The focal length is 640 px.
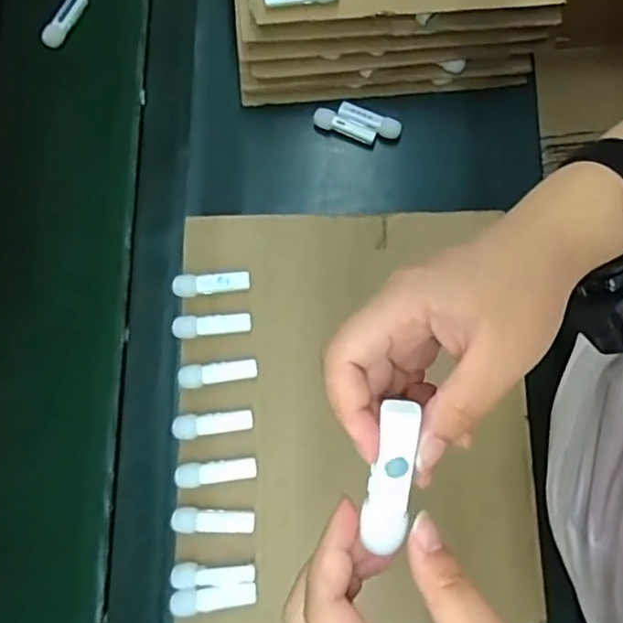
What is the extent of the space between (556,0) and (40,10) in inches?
20.57

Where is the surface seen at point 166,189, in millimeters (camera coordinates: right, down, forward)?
(-139, -117, 614)

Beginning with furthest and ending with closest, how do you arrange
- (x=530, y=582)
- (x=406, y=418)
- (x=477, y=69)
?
1. (x=477, y=69)
2. (x=530, y=582)
3. (x=406, y=418)

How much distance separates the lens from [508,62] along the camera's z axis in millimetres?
605

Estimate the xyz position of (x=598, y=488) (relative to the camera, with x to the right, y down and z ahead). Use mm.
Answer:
(162, 99, 356)

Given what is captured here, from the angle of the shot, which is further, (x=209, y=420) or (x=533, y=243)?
(x=209, y=420)

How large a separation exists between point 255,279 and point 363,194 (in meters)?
0.147

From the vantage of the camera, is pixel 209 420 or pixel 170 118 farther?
pixel 170 118

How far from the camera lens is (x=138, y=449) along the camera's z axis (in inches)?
23.56

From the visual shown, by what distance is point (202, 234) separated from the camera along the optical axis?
57.1 centimetres

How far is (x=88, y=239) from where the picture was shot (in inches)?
24.18

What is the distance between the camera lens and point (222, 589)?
0.524 m

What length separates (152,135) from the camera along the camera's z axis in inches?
24.86

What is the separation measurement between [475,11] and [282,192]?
0.806ft

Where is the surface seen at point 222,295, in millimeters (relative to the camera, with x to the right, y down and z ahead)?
(-76, -15, 561)

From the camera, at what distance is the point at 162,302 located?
614 mm

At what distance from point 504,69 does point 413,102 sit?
9.8cm

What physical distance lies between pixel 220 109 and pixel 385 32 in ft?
0.602

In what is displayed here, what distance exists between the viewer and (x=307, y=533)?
0.535 metres

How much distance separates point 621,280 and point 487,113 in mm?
390

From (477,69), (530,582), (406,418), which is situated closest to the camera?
(406,418)

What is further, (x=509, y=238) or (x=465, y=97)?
(x=465, y=97)

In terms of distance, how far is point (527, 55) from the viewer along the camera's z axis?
0.598 metres
